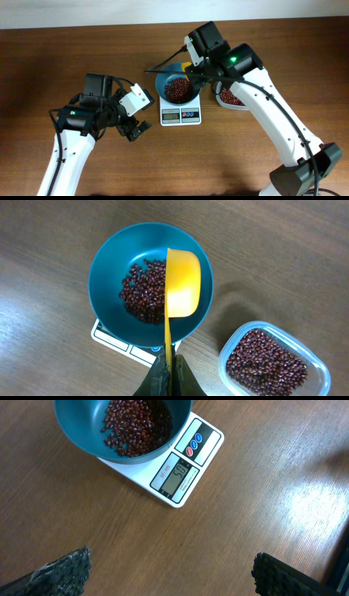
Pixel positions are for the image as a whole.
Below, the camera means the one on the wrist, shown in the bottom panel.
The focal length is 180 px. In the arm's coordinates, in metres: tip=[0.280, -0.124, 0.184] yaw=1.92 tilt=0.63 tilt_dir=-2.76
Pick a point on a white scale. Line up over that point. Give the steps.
White scale: pixel (182, 476)
Where the gripper would land: (176, 540)
Offset right in the image ≈ 0.009 m
Offset up in the image ≈ 0.102 m
Image right, in the arm's axes = (cos(yaw), sin(yaw)) = (cos(1.92), sin(1.92)) = (-0.342, 0.940)
Image up, in the arm's axes = (-sin(yaw), cos(yaw)) = (-0.940, -0.342)
Move = offset right · image right + offset up · image up = 0.009 · (-0.342, 0.940) + 0.102 · (-0.940, -0.342) = (-0.099, -0.026) m
New position = tip + move = (0.280, -0.124) + (-0.099, -0.026) = (0.181, -0.150) m
Length of the move = √((-0.099)² + (-0.026)²) = 0.102 m
Lined up before the move (within 0.02 m)? 0.102 ≥ 0.02, so no
